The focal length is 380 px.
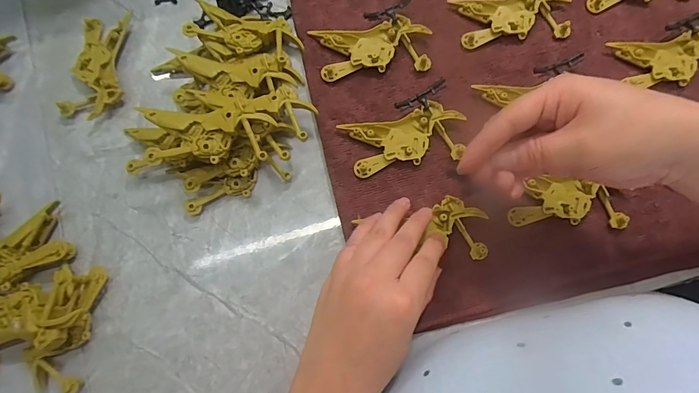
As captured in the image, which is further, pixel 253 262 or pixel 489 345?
pixel 253 262

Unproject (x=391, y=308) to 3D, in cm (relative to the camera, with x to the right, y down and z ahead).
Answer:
(2.6, 6.8, 22.9)

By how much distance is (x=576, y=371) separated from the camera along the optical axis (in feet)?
0.678

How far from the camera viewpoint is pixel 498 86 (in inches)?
13.09

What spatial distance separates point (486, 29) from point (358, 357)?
0.299 metres

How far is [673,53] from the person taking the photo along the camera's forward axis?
1.084ft

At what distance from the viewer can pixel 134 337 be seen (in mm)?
322

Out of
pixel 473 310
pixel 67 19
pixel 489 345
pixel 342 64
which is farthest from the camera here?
pixel 67 19

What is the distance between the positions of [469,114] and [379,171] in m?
0.096

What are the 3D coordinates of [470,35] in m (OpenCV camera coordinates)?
(0.111, -0.147, 0.345)

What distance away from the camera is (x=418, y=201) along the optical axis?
325 millimetres

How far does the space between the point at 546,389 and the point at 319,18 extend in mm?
343

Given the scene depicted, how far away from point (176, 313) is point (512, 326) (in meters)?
0.266

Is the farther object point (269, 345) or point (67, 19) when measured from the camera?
point (67, 19)

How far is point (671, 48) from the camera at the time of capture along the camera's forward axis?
0.332 m

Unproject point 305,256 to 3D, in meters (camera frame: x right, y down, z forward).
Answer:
(-0.037, 0.051, 0.327)

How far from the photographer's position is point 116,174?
350 mm

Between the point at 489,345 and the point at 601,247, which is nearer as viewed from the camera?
the point at 489,345

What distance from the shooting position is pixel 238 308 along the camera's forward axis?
12.70 inches

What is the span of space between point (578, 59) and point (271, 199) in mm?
298

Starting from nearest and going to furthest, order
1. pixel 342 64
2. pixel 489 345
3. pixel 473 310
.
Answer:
1. pixel 489 345
2. pixel 473 310
3. pixel 342 64

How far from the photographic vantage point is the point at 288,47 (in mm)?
360

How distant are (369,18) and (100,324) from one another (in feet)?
1.138
